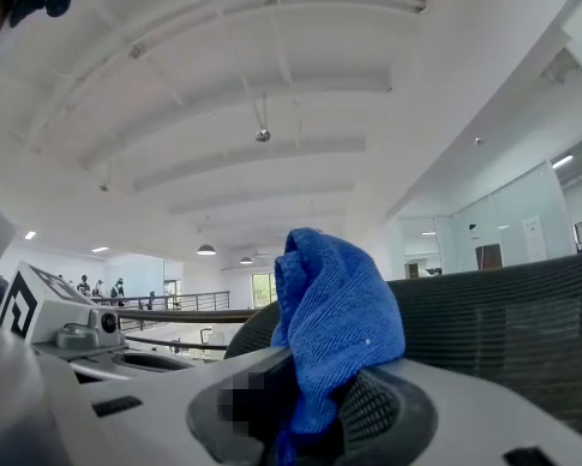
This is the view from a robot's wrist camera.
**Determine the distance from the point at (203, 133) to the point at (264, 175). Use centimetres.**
About 157.0 cm apart.

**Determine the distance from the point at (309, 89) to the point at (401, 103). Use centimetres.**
About 122.0 cm apart.

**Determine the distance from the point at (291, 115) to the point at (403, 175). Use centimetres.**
About 199.2 cm apart.

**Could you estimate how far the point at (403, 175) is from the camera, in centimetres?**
Somewhere near 207.3 cm.

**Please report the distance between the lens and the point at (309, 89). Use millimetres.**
It's roughly 2200 mm from the lens.

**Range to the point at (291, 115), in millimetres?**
Somewhere near 2786 mm.

